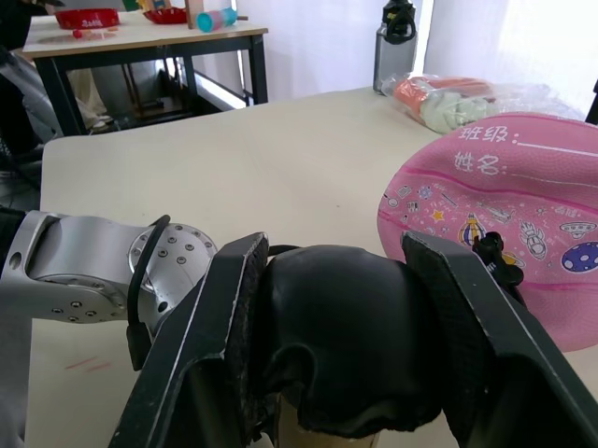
Work out how far point column 79, row 285 is from the camera's viewpoint. A rough figure will do. Answer in a sentence. -> From the lens, point column 79, row 285 is about 206 millimetres away.
How far would I have to move to get from the pink bag near column 508, row 202 to point column 375, row 426 in a straight line? A rough figure will do. Answer in a sentence. -> As the crow flies, the pink bag near column 508, row 202 to point column 375, row 426 is 219 millimetres.
Depth comparison between the pink bag near column 508, row 202 and point column 381, row 389: which is farther? Answer in a sentence. -> Comparing the pink bag near column 508, row 202 with point column 381, row 389, the object at greater depth is the pink bag near column 508, row 202.
Estimate the camera's range to point column 490, row 246. A rough figure will do. Answer in a sentence. -> Along the camera's viewing axis, point column 490, row 246 is 220 millimetres out.
How far does point column 375, row 426 lie from the point of view of this shot? A rough figure will do. Answer in a sentence. -> The depth of point column 375, row 426 is 62 millimetres.
Estimate the distance between the camera and point column 583, row 19. A rough figure will do. Answer in a sentence. -> Seen from the camera, point column 583, row 19 lies at a depth of 590 millimetres.
In this picture, how far from the camera is point column 504, row 64? A rough figure will do. Answer in a sentence. -> The camera sees point column 504, row 64 at a depth of 720 millimetres.
